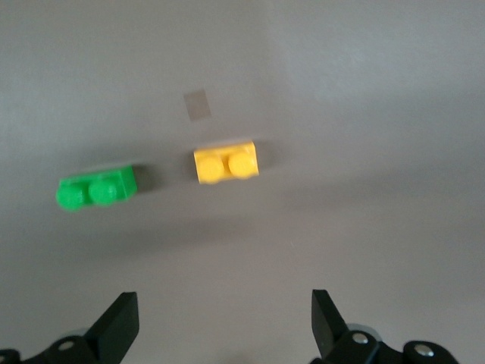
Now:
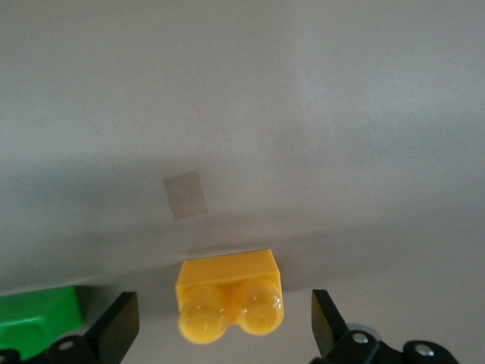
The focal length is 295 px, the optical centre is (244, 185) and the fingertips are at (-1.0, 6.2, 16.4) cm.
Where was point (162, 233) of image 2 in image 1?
[183, 130]
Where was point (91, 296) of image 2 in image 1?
[141, 173]
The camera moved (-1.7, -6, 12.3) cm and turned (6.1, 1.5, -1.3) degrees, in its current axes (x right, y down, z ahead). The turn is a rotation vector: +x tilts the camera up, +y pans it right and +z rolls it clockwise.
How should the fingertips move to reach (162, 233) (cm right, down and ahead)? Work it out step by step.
Same point in image 1: (183, 130)
Lens distortion: small
Corrected for the turn = (183, 130) rotated by (-6.1, -1.5, 1.3) degrees = (177, 160)
Shift in y = 160 - 233 = -73 px
Pixels from centre = 160 - 185 = -25 px
Depth = (focal length * move down - pixels from centre * move ahead) / shift = (295 * (-6) - (-25) * 12.3) / (-73) = (-1770 - (-307.5)) / (-73) = -1462.5 / (-73) = 20.0 cm
Right of the camera = (x - centre x) * depth / focal length = (162 - 244) * 20.0 / 295 = -5.6 cm
Down from the camera = (y - centre y) * depth / focal length = (233 - 185) * 20.0 / 295 = 3.3 cm
From the fingertips = (right, down, depth) - fingertips = (-5.6, 3.3, 20.0) - (-1.0, 6.2, 16.4) = (-4.6, -2.9, 3.6) cm
Between the fingers? no
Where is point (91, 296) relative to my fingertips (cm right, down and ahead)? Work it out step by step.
Same point in image 1: (141, 173)
Lens distortion: small
Corrected for the turn = (141, 173) rotated by (-6.1, -1.5, 1.3) degrees = (132, 202)
Shift in y = 202 - 296 = -94 px
Pixels from centre = 202 - 185 = 17 px
Depth = (focal length * move down - pixels from centre * move ahead) / shift = (295 * (-6) - 17 * 12.3) / (-94) = (-1770 - 209.1) / (-94) = -1979.1 / (-94) = 21.1 cm
Right of the camera ≈ -11.1 cm
Down from the camera ≈ 8.1 cm
From the fingertips = (right, down, depth) - fingertips = (-11.1, 8.1, 21.1) - (-1.0, 6.2, 16.4) = (-10.1, 1.9, 4.7) cm
Between the fingers? no
